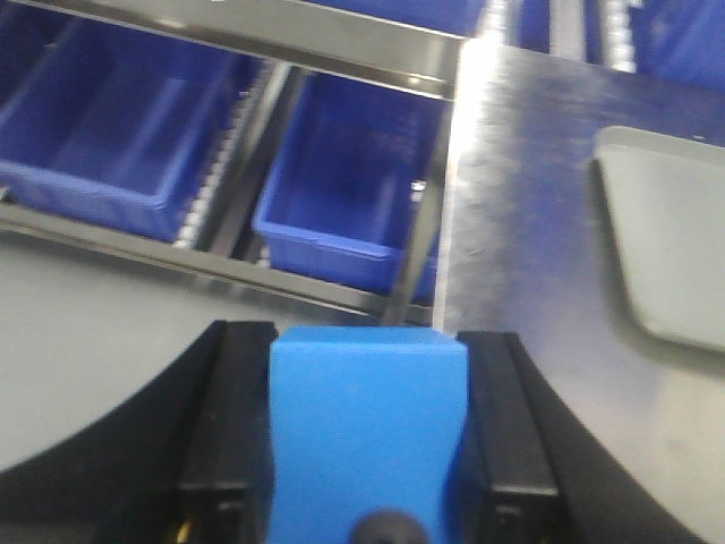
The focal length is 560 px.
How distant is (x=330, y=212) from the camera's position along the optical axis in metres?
1.08

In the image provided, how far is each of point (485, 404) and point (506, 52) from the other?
59.5 cm

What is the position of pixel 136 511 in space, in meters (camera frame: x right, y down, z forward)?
(-0.024, 0.030, 0.064)

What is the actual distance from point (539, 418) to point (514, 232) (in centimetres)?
37.4

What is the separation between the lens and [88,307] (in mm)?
1187

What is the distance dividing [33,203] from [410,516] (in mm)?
1048

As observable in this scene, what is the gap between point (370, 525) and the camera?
9.2 centimetres

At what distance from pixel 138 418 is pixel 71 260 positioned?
1.30m

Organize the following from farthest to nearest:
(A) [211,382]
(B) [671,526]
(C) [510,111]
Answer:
1. (C) [510,111]
2. (A) [211,382]
3. (B) [671,526]

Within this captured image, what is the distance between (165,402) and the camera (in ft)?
0.28

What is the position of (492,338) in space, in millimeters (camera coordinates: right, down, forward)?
(28, 17, 109)

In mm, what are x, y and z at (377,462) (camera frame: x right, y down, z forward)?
(5, 36, 96)

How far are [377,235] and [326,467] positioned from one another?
3.217 feet

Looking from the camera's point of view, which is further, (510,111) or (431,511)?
(510,111)

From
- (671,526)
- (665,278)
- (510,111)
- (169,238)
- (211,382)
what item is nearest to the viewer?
(671,526)

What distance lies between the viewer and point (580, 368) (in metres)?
0.38

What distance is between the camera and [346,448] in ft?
0.31

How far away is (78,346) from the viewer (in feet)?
3.74

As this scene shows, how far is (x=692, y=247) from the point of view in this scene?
45.7 centimetres

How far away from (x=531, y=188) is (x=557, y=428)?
0.42m

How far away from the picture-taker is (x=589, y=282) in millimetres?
423

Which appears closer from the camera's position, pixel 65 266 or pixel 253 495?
pixel 253 495

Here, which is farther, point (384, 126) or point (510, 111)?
point (384, 126)
